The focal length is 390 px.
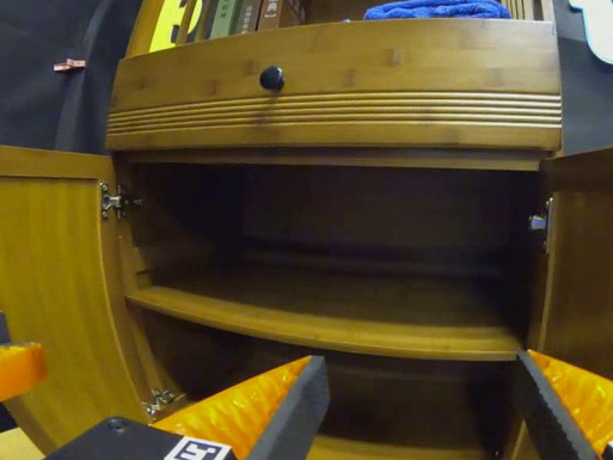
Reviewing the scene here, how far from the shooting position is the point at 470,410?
0.574 metres

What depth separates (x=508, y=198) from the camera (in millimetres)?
602

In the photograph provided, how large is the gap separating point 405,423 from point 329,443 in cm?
13.8

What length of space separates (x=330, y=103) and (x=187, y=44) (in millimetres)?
211

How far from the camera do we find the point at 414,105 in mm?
303

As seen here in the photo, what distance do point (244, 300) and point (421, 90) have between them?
39.0cm

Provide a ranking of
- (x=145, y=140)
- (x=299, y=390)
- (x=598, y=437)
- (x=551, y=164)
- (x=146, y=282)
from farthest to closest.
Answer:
(x=146, y=282) > (x=145, y=140) > (x=551, y=164) > (x=299, y=390) > (x=598, y=437)

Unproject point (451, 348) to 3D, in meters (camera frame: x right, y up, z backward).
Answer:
(0.139, -0.142, -0.355)

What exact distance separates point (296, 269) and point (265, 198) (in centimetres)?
17.3

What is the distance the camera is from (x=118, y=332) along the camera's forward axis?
493 mm

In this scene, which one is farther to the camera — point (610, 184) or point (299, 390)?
point (610, 184)

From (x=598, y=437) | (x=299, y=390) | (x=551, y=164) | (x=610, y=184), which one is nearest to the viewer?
(x=598, y=437)

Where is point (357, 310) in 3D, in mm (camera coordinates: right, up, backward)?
(63, -119, -488)

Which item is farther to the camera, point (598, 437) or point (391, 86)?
point (391, 86)

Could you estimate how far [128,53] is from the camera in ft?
1.497

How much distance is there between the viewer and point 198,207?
2.212 feet

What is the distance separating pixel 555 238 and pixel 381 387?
1.829 feet

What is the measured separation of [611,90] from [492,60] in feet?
2.247

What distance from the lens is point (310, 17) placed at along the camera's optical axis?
67.3 centimetres

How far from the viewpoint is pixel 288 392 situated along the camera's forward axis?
5.03 inches

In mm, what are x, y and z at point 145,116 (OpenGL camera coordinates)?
(-203, 143, -415)

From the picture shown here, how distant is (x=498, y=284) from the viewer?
1.841ft

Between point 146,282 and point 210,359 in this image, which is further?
point 210,359
